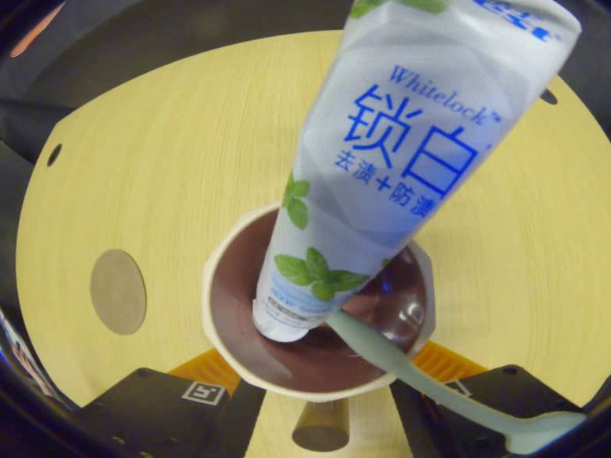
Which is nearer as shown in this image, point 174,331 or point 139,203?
point 174,331

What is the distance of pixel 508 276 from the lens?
0.150 m

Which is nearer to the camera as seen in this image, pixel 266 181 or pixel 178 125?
pixel 266 181

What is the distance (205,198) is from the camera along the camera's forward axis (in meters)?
0.198

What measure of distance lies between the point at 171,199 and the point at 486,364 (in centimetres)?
31.3

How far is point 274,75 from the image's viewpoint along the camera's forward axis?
0.228 metres

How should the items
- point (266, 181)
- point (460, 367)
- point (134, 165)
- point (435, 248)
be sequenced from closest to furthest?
point (460, 367) < point (435, 248) < point (266, 181) < point (134, 165)

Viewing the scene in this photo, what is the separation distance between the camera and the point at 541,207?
0.511ft

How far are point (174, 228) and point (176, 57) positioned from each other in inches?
13.45

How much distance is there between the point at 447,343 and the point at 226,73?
38.8 cm

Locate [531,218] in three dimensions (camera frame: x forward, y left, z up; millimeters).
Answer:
(156, -199, 8)

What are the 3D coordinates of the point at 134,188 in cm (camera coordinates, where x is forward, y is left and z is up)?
(21.4, 17.8, 4.4)

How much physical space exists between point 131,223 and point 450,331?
11.63 inches

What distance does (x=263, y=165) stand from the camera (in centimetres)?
19.4

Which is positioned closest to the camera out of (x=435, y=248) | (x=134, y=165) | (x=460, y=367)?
(x=460, y=367)

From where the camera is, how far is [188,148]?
21.6 cm

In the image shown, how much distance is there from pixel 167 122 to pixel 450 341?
0.361m

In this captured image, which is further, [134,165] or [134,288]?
[134,165]

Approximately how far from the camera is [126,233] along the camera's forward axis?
20.2cm

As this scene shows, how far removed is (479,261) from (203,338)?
224 mm

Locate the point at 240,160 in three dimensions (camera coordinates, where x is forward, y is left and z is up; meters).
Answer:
(0.201, 0.056, 0.064)

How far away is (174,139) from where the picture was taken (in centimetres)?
22.3

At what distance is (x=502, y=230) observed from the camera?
0.159 metres
